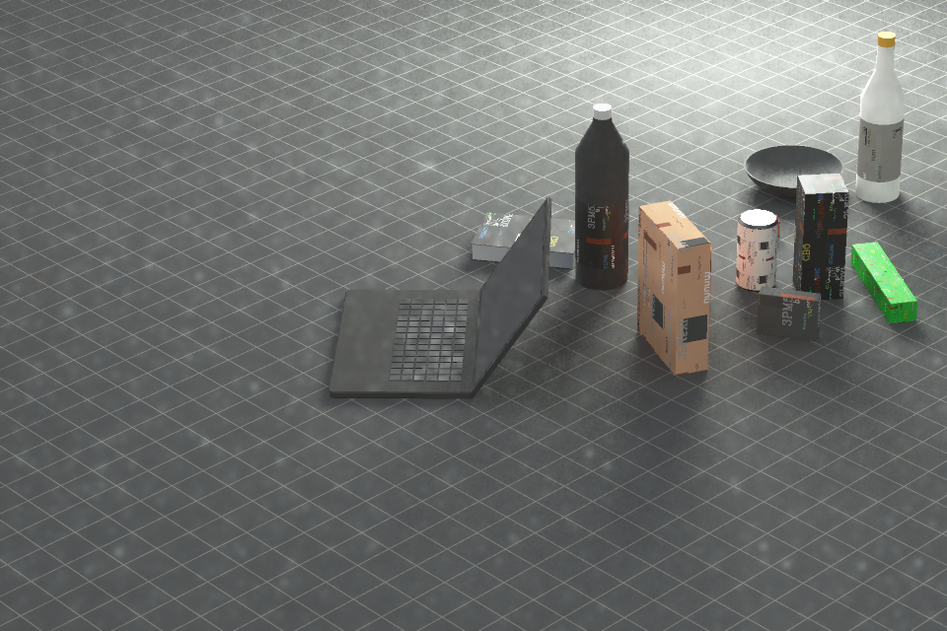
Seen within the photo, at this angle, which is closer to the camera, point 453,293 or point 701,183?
point 453,293

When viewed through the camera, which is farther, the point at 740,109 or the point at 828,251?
the point at 740,109

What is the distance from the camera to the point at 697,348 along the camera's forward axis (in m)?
4.15

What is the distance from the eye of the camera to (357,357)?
13.800 ft

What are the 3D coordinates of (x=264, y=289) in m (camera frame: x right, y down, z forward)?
(-0.346, -0.043, 4.435)

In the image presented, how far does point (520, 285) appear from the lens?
4170mm

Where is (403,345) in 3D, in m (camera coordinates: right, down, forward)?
(-0.110, 0.048, 4.234)

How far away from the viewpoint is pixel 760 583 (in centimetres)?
366.4

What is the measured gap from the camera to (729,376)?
13.637 feet

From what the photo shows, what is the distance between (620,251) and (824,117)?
770mm

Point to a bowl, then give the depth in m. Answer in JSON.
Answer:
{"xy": [788, 164], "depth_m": 4.780}

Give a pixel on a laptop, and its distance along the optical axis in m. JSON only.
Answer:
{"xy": [441, 328], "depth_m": 4.280}

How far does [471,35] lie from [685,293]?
140.7 cm

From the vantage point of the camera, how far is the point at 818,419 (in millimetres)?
4038

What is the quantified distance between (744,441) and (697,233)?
33.7cm

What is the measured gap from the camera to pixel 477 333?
167.56 inches

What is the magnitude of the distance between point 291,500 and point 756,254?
3.106 ft

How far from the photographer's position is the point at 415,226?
15.178 ft

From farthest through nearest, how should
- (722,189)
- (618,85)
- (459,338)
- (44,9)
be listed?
1. (44,9)
2. (618,85)
3. (722,189)
4. (459,338)
